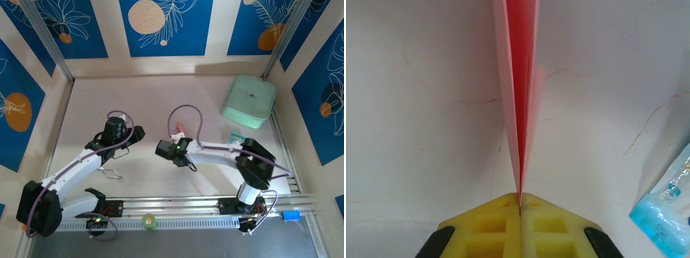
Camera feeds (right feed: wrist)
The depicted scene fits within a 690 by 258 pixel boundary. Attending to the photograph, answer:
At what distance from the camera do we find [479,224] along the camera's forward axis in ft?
0.237

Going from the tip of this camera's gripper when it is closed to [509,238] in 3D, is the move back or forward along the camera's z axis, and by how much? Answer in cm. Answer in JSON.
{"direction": "back", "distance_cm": 3.5}

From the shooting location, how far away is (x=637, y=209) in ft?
0.677

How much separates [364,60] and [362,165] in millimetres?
61

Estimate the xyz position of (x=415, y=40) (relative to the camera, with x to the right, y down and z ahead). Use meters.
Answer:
(-0.063, -0.055, 0.130)

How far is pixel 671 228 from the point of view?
0.714 feet

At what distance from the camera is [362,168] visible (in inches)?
4.80

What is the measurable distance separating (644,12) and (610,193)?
176 mm

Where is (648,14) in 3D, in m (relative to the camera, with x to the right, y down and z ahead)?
(0.129, -0.112, 0.204)

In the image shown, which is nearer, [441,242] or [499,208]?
[441,242]

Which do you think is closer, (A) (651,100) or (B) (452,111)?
(B) (452,111)

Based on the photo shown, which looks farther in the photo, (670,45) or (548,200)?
(670,45)

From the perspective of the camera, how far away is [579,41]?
0.573 feet

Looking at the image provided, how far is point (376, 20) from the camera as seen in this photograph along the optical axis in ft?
0.400

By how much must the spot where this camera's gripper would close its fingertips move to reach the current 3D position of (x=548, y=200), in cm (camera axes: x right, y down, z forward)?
(2.4, 2.4, 7.5)

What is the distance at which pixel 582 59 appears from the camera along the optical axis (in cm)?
17.7

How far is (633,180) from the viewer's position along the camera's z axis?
204 millimetres

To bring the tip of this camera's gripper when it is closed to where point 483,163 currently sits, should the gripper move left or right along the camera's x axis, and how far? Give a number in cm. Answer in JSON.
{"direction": "left", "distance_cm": 2.5}

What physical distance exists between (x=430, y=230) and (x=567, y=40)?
0.172 m

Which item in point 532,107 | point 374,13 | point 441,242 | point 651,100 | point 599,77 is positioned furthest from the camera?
point 651,100

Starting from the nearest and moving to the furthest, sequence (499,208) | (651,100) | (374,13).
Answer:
(499,208), (374,13), (651,100)

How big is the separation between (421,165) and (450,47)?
3.10 inches

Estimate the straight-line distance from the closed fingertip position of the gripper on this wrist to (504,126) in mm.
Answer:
70

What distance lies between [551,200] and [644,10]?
0.652ft

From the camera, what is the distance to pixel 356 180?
0.396 feet

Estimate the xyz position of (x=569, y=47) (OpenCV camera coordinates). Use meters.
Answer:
(0.043, -0.066, 0.171)

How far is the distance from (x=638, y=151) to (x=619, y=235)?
83 mm
